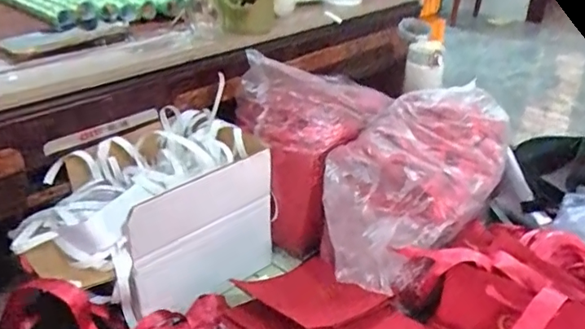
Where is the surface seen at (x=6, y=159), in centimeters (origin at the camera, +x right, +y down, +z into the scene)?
(-30.2, -0.6, 55.4)

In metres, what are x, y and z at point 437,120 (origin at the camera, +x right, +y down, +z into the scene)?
(0.187, -0.057, 0.675)

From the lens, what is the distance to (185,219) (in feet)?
1.807

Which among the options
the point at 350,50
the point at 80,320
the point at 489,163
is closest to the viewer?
the point at 80,320

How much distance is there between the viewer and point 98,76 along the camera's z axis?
0.573 metres

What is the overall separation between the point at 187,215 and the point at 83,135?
0.162 metres

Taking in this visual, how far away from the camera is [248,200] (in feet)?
1.945

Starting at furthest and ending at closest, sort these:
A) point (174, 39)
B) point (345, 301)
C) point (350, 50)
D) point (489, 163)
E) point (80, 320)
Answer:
point (350, 50) > point (174, 39) > point (489, 163) > point (345, 301) > point (80, 320)

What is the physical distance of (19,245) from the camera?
1.764 feet

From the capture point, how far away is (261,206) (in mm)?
612

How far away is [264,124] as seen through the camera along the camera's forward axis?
66.3 centimetres

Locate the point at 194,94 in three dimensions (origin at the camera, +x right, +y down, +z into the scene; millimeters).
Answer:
(-129, -92, 684)

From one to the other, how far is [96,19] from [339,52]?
37.7 cm

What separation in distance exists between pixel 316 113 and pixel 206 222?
0.195 metres

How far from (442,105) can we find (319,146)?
7.13 inches

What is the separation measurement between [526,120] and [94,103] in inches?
96.17

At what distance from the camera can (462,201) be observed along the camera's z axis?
553mm

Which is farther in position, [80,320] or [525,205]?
[525,205]

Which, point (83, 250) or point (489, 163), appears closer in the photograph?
point (83, 250)

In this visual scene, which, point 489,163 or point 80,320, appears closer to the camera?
point 80,320

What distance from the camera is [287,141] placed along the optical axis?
65.9cm

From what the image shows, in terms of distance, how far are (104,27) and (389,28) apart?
1.623ft

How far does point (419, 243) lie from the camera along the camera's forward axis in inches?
21.20
